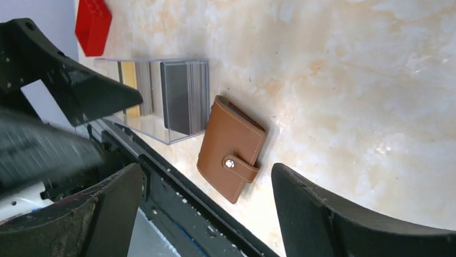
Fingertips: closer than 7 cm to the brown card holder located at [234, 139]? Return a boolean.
false
